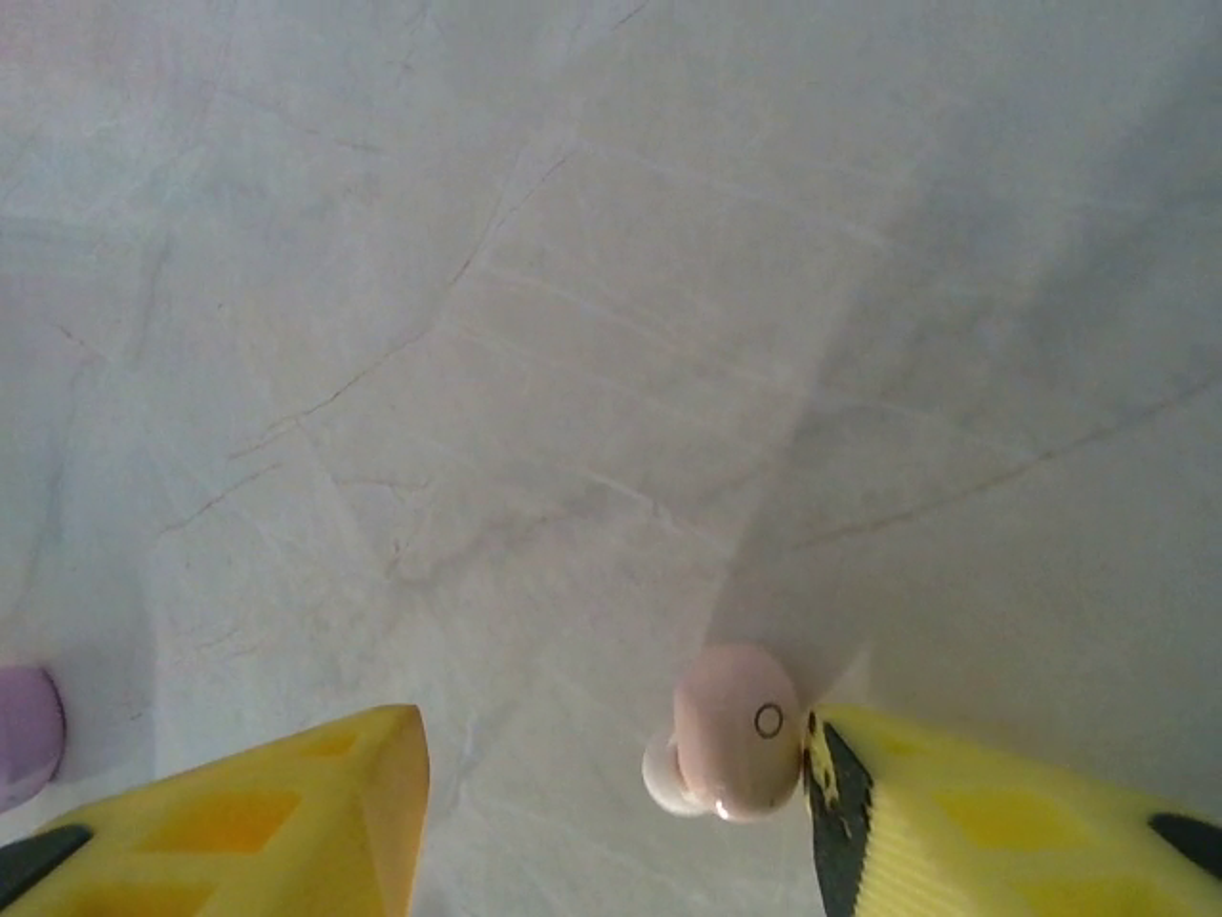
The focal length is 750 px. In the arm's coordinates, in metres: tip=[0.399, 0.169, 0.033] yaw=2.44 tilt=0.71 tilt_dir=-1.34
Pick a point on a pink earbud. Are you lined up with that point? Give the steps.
Pink earbud: at (728, 759)
Going straight down, the gripper lands at: (662, 713)
Offset right in the image ~ 0.012 m
Offset up in the image ~ -0.003 m
Image right, in the arm's axes = (cos(yaw), sin(yaw)) = (cos(2.44), sin(2.44)) = (-0.764, 0.645)
Image up, in the arm's axes = (-sin(yaw), cos(yaw)) = (-0.645, -0.764)
Move = offset right * image right + offset up * image up = 0.012 * (-0.764, 0.645) + (-0.003) * (-0.645, -0.764) = (-0.007, 0.010) m
Goal = tip + move = (0.399, 0.169) + (-0.007, 0.010) = (0.392, 0.179) m
Distance to move = sqrt((-0.007)**2 + 0.010**2) = 0.012 m
Lined up (within 0.02 m)? 0.012 < 0.02, so yes
